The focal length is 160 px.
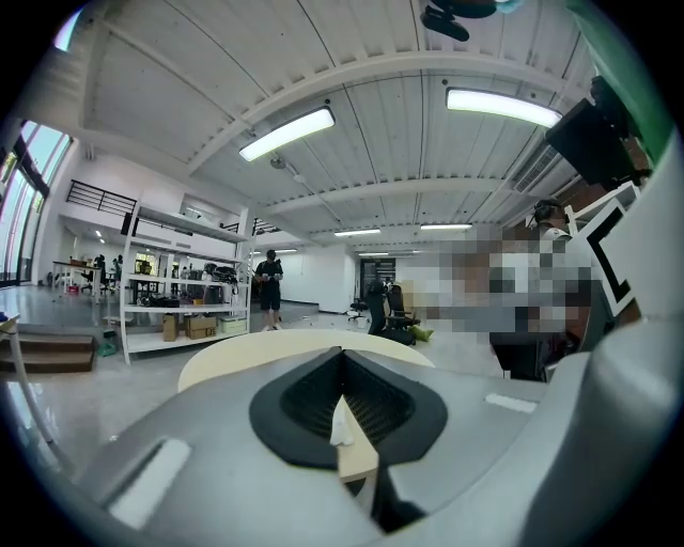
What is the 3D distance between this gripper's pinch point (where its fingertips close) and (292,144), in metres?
2.516

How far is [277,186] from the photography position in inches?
109.56

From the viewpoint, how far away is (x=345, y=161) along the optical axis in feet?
7.053

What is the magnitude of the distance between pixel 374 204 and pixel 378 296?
7.396ft

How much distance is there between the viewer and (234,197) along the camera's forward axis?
2.758 meters

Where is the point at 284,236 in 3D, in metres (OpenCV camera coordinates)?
(-1.964, -1.186, 5.481)

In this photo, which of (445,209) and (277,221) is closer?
(445,209)

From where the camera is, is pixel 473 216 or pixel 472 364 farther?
pixel 473 216

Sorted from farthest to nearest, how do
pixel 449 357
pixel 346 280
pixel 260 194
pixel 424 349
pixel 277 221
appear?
pixel 346 280 → pixel 277 221 → pixel 260 194 → pixel 424 349 → pixel 449 357

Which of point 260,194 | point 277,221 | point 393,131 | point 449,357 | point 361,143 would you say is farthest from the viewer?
point 277,221

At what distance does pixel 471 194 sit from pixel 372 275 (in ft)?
12.666

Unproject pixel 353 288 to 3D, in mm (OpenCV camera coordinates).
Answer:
(477, 694, 5757)

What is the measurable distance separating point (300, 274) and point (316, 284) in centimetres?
78.0

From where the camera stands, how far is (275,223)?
13.122 feet

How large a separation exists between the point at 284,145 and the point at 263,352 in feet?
7.911

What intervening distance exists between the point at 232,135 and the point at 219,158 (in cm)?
82.5

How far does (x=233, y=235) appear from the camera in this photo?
2.489 meters

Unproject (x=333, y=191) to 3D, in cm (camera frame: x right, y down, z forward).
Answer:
(-11.6, -150.3, 289.9)

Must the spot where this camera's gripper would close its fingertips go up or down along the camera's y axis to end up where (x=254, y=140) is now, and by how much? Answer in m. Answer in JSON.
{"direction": "up", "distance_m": 1.454}

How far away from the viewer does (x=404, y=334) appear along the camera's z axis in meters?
2.035

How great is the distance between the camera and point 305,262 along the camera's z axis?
5.894 m

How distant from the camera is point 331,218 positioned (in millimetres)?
4258

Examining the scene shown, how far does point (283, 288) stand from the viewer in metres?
6.172

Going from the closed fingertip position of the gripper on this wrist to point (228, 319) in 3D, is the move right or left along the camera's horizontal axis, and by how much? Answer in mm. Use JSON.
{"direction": "left", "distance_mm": 1855}

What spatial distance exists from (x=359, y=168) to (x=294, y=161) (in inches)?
40.14

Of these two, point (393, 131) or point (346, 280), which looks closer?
point (393, 131)

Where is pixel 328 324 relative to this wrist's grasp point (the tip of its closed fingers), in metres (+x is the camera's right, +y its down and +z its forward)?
(-0.328, 1.480, 4.258)
